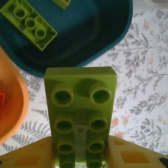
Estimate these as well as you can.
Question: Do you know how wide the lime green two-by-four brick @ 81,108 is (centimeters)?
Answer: About 3.2 centimeters

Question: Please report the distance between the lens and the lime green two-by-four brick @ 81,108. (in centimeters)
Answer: About 7.1 centimeters

